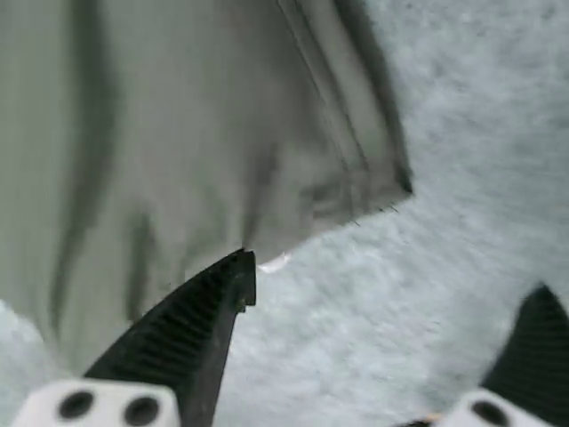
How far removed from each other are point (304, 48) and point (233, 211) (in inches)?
2.71

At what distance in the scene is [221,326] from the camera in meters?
0.103

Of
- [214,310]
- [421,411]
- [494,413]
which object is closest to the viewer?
[494,413]

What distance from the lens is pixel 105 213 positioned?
17.0cm

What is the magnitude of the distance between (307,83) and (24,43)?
0.335ft

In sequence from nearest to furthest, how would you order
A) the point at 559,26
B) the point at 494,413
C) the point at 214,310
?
the point at 494,413, the point at 214,310, the point at 559,26

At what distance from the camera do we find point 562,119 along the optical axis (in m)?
0.152

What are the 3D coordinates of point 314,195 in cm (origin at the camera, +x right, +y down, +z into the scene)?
(1.5, -0.5, 17.1)

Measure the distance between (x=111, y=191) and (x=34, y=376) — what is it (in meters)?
0.148

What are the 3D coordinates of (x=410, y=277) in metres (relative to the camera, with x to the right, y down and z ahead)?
(0.061, 0.033, 0.191)

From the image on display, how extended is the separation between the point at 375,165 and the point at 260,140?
0.155ft

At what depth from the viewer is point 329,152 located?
0.526 ft

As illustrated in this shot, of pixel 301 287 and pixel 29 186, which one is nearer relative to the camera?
pixel 29 186

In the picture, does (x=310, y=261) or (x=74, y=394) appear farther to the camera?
(x=310, y=261)

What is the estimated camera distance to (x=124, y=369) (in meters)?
0.082

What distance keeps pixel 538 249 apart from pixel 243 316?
14.2cm

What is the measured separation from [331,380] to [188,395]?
17.1 centimetres

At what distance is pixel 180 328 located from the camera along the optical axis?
0.095 m

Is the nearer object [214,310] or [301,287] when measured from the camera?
[214,310]

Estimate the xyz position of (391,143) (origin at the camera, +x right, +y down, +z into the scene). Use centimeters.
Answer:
(4.4, -2.5, 15.8)

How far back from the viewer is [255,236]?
178mm

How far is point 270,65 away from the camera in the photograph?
0.144m

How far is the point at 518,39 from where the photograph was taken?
5.45 inches
